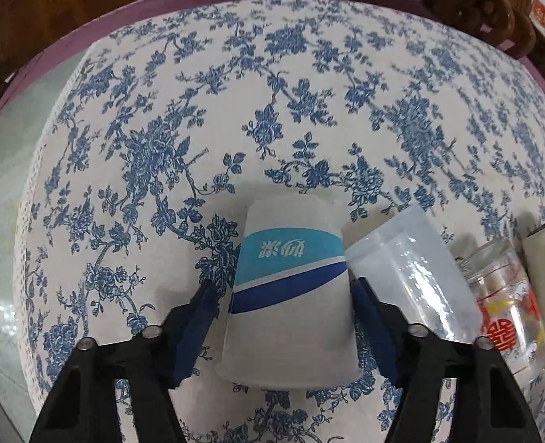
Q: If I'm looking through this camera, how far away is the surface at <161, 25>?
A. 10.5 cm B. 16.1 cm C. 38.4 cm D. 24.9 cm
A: D
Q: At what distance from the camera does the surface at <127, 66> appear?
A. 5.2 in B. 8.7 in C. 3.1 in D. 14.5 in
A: B
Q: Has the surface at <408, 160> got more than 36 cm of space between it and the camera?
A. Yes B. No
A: B
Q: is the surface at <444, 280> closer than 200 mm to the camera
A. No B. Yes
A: B
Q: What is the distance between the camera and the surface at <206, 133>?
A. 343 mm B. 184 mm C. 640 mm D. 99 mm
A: B
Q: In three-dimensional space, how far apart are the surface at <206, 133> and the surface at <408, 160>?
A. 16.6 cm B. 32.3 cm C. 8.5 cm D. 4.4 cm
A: A
